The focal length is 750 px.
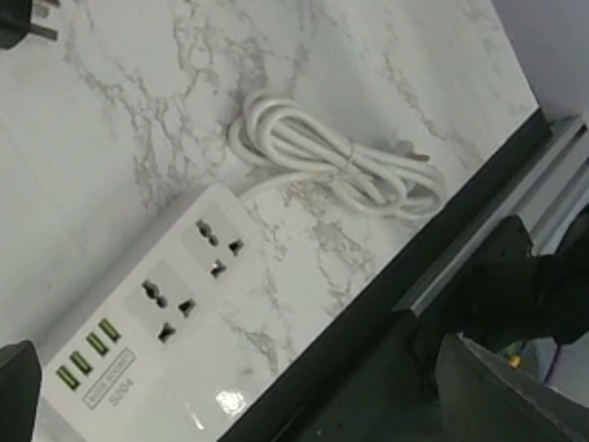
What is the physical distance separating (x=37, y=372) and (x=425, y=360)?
432 mm

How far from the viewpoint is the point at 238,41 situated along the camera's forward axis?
0.497 m

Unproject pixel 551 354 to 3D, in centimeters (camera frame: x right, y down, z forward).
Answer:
(22.5, 11.8, 66.8)

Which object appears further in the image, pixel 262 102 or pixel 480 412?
pixel 262 102

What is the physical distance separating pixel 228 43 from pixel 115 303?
0.680 ft

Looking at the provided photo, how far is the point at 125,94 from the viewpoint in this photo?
42.5 cm

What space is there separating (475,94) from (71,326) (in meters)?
0.456

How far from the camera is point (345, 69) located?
566 mm

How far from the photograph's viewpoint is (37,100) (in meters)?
0.387

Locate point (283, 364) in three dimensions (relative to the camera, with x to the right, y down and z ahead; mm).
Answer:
(-7, 89, 464)

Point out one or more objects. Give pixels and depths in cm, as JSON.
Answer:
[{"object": "black plug", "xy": [12, 8], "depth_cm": 35.1}, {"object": "white power strip", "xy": [165, 326], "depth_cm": 38.1}, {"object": "black rail", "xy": [347, 433], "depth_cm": 48.5}]

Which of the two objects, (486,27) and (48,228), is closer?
(48,228)

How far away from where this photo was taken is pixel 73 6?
0.415 metres

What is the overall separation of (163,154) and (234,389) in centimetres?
14.3

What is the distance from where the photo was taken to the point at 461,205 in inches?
25.29

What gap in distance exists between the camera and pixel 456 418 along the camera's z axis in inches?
5.35

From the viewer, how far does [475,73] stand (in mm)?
692

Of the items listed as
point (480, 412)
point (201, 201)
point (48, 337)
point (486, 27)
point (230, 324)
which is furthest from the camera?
point (486, 27)
